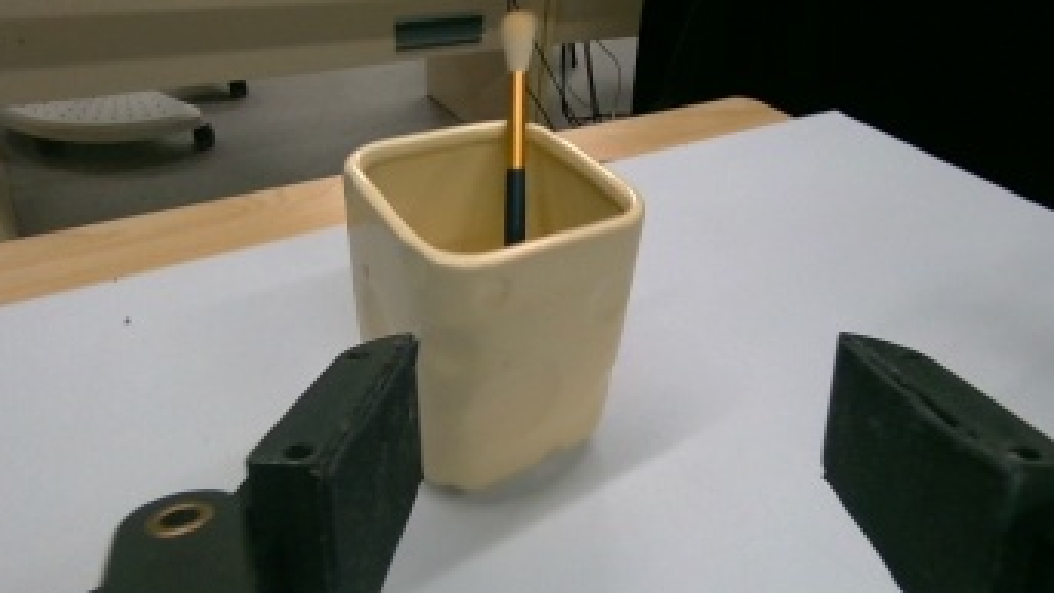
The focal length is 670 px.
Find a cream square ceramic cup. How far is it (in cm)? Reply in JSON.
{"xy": [511, 311], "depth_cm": 19.8}
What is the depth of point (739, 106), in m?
0.66
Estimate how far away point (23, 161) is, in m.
1.55
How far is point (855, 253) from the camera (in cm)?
42.2
